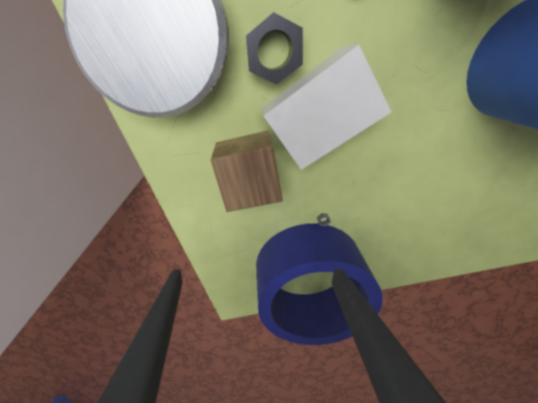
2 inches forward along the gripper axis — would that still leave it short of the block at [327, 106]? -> yes
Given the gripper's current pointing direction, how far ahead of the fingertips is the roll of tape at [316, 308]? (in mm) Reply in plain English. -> The remaining forward travel before the fingers are even with the roll of tape at [316, 308] is 81 millimeters.
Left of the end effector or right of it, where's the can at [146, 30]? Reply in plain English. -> From the hand's current position, the can at [146, 30] is to the left.
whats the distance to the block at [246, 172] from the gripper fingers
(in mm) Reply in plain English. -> The block at [246, 172] sits 68 millimeters from the gripper's fingertips.
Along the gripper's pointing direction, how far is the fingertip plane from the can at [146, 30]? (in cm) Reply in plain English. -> Looking down the gripper's axis, the fingertips are behind the can at [146, 30] by 7.0 centimeters.
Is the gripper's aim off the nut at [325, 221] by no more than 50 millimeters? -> no
